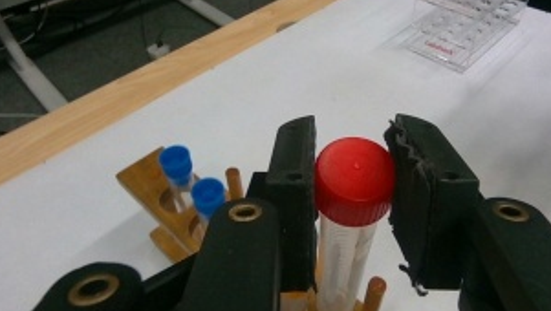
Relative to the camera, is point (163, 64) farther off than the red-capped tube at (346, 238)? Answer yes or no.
Yes

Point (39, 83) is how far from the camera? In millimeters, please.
1519 mm

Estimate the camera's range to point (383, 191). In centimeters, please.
8.5 cm

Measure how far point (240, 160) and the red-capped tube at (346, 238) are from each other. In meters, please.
0.289 m

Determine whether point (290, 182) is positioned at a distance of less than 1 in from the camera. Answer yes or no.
No

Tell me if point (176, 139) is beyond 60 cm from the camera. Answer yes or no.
No

